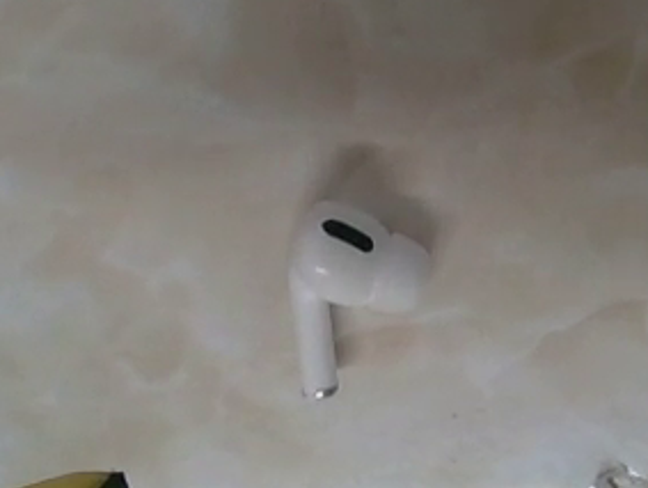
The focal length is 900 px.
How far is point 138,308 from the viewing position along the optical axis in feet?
0.53

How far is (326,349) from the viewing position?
14.9 cm

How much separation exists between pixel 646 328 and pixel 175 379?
81 mm

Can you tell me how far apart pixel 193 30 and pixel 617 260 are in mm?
77

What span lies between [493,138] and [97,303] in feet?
0.25

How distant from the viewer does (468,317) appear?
0.479 feet

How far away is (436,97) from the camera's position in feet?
0.46

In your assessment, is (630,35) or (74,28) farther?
(74,28)

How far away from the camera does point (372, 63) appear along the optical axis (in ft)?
0.46

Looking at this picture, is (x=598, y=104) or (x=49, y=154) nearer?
(x=598, y=104)

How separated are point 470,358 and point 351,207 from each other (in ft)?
0.10

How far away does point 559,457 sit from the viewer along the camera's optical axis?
14.7 cm

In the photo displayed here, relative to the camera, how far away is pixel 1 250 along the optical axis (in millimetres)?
166

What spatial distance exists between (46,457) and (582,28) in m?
0.12

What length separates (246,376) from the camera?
0.521 ft

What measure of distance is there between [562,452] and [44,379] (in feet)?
0.30

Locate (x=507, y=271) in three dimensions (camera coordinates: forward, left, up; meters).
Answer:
(0.143, -0.029, -0.004)

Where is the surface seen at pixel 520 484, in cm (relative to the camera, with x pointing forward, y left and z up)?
(15.0, -3.3, -4.0)

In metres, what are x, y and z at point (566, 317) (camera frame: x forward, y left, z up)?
(0.142, -0.039, -0.012)

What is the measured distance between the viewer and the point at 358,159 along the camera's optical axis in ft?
0.48
